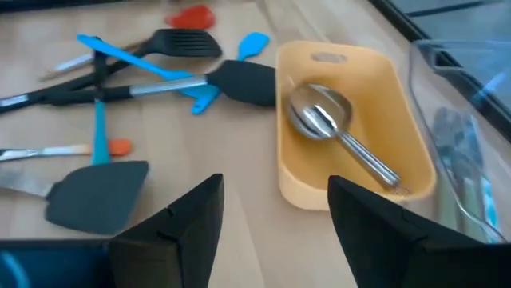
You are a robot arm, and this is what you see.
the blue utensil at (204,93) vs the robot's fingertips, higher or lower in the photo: higher
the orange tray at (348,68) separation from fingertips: 29.3cm
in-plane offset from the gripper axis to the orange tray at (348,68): right 11.6cm; up 2.7cm
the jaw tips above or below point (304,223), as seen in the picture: above
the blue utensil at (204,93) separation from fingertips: 28.5cm
